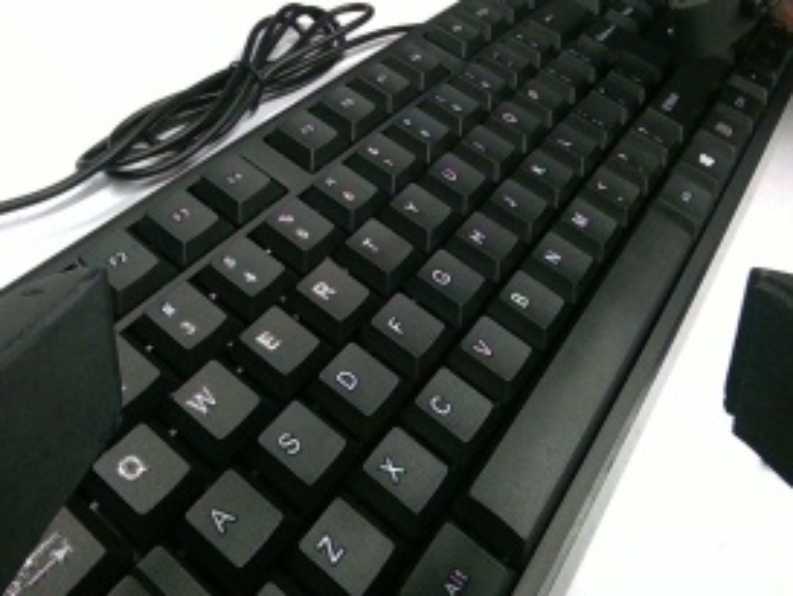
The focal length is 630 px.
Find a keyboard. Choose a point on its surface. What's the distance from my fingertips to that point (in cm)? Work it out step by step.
Where the fingertips would meet: pixel (419, 288), depth ≈ 11.4 cm
Keyboard: pixel (405, 280), depth ≈ 16.4 cm
Ahead = object depth - fingertip depth = 16.4 - 11.4 = 5.0 cm
Right of the fingertips ≈ 0.1 cm
Down from the fingertips ≈ 0.1 cm
Straight-line distance = √(ahead² + right² + down²) = √(5.0² + 0.1² + 0.1²) = 5.0 cm
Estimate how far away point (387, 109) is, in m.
0.20
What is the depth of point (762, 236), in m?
0.22
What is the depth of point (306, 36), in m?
0.24
